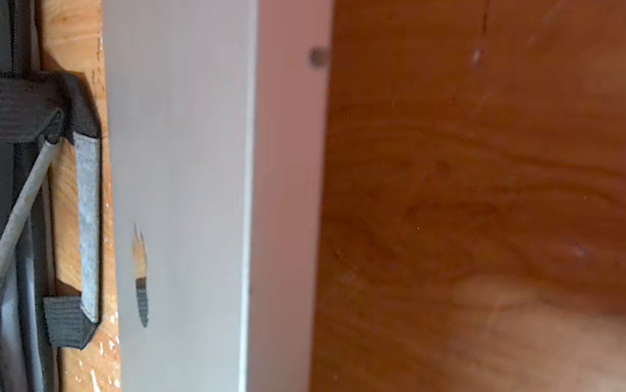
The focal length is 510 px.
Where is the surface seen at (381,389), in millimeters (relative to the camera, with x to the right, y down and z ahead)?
(20, 55, 154)

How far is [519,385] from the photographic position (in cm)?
12.6

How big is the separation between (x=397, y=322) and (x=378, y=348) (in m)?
0.01

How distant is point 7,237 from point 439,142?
0.29 metres

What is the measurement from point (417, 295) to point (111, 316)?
207 millimetres

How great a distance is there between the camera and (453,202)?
0.13 metres

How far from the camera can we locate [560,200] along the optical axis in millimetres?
117

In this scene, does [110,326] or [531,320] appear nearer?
[531,320]

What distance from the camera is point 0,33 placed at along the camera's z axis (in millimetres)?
292

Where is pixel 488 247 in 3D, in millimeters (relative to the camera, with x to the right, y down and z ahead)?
(41, 12, 128)

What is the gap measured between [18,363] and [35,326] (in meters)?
0.04

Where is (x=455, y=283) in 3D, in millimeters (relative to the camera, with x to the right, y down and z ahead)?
(35, 21, 135)

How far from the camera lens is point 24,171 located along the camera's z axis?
1.012 feet

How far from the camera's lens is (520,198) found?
12.2cm

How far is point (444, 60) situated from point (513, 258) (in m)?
0.05

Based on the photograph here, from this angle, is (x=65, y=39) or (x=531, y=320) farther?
(x=65, y=39)

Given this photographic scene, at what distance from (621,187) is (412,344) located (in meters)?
0.06

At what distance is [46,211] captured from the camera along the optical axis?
0.33 meters

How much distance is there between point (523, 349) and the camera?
125 millimetres

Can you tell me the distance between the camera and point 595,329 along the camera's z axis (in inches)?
4.49
